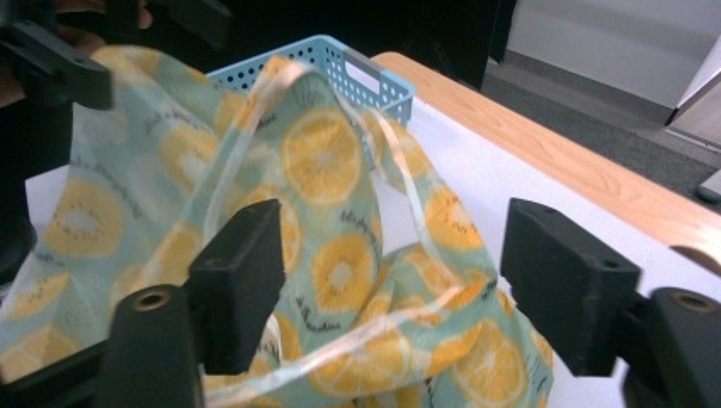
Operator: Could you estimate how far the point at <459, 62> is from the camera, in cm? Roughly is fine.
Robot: About 149 centimetres.
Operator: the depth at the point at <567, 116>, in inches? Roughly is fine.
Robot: About 60 inches.
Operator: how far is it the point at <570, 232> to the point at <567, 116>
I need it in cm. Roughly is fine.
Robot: About 170 centimetres.
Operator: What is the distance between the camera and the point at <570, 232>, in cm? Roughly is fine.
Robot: About 8 centimetres.
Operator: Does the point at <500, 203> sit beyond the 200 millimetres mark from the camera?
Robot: Yes.
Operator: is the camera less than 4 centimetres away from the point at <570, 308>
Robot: No.
